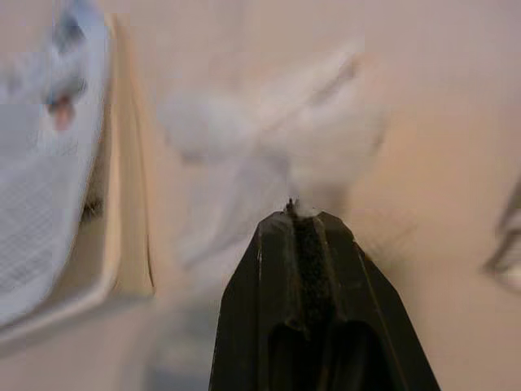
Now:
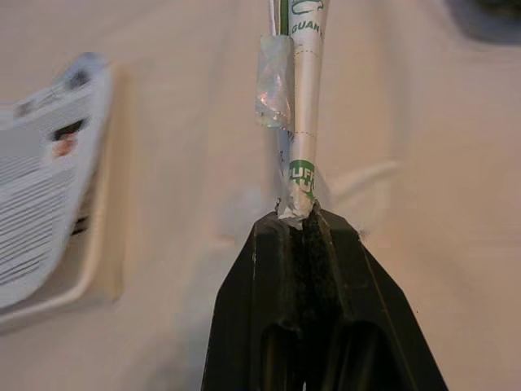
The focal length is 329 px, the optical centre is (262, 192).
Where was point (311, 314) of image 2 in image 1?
on the gripper
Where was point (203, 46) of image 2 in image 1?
out of view
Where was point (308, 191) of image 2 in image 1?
moved
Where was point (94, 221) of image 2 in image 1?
[109, 206]
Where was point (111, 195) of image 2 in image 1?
[126, 170]
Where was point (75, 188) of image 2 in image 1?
[80, 165]
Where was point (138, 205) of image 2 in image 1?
[160, 177]
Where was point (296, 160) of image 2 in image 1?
moved
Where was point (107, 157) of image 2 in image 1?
[114, 124]
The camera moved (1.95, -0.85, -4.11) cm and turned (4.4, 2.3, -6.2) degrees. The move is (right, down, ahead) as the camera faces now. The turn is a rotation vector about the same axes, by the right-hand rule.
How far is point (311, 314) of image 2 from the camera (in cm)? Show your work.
In image 1: it moves with the camera, so can't triangulate
Depth by eye ≈ 6.3 cm
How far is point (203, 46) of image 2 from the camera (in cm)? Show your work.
In image 1: out of view, so can't triangulate
Depth by eye ≈ 28.1 cm
